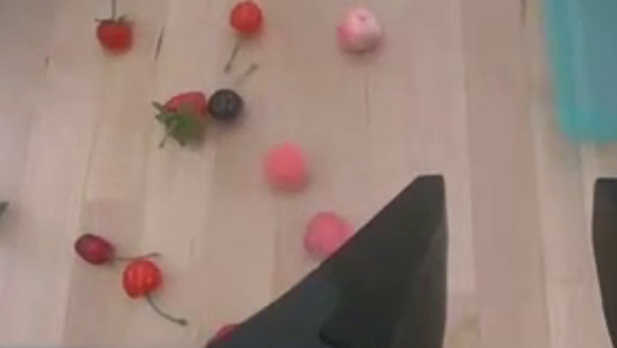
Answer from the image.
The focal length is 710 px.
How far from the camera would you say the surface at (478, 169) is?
~505 millimetres.
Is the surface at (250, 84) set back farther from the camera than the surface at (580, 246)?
Yes.
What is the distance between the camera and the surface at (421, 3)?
~549 millimetres.
